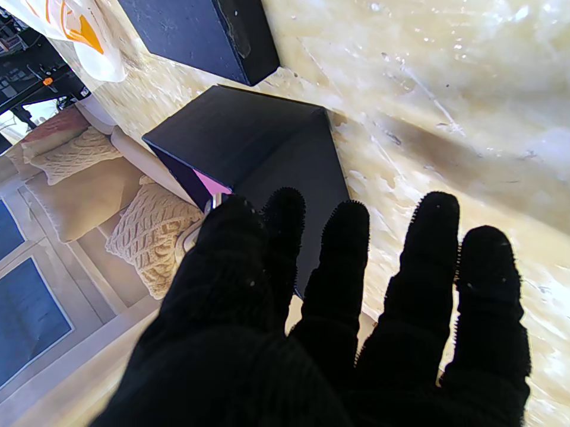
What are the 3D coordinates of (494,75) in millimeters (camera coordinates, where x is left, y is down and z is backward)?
(-74, -49, -111)

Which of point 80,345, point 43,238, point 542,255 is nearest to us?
point 542,255

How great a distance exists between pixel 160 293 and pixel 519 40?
1.902 feet

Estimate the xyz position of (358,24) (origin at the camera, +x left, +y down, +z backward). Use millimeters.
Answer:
(-32, -80, -138)

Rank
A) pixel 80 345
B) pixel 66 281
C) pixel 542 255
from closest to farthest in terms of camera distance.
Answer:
1. pixel 542 255
2. pixel 80 345
3. pixel 66 281

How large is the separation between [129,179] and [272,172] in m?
0.678

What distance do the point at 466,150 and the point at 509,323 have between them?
7.6 cm

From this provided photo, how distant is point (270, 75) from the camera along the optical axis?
21.0 centimetres

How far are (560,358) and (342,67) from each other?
0.736 feet

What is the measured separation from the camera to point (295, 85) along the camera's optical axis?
0.650 feet

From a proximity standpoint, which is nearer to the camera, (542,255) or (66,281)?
(542,255)

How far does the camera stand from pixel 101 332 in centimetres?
51.9

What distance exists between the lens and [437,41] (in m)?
0.118

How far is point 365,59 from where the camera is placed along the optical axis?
0.485 feet

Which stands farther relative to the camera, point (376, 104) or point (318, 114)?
point (318, 114)

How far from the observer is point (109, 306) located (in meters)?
0.548

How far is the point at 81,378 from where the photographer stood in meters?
0.477

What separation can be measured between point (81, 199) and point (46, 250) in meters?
0.135

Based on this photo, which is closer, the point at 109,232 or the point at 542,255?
the point at 542,255

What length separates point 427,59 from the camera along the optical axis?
12.6 cm

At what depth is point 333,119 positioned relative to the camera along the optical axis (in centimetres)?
19.5

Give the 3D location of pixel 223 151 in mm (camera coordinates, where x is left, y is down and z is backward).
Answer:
(37, -37, -197)

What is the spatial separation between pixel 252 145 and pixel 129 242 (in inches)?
20.99
